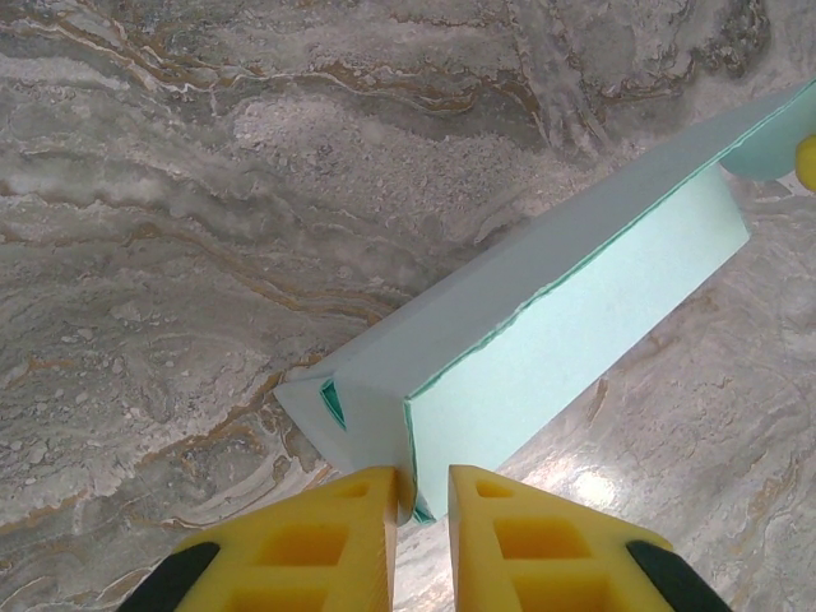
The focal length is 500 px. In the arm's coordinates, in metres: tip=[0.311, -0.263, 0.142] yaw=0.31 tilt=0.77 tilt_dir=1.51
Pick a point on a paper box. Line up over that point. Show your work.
Paper box: pixel (574, 319)
Where the gripper would land: (325, 464)
Offset right in the image ≈ 0.049 m
Offset up in the image ≈ 0.041 m
Image right, in the arm's axes = (cos(yaw), sin(yaw)) = (cos(0.31), sin(0.31)) = (0.952, 0.305)
Image up, in the arm's axes = (-sin(yaw), cos(yaw)) = (-0.305, 0.952)
Move = offset right × image right + offset up × image up = 0.049 × (0.952, 0.305) + 0.041 × (-0.305, 0.952) = (0.034, 0.054) m
Goal = tip + move = (0.311, -0.263) + (0.034, 0.054) = (0.345, -0.209) m
Distance to move = √(0.034² + 0.054²) = 0.064 m
Lined up before the move (within 0.02 m)? 0.064 ≥ 0.02, so no
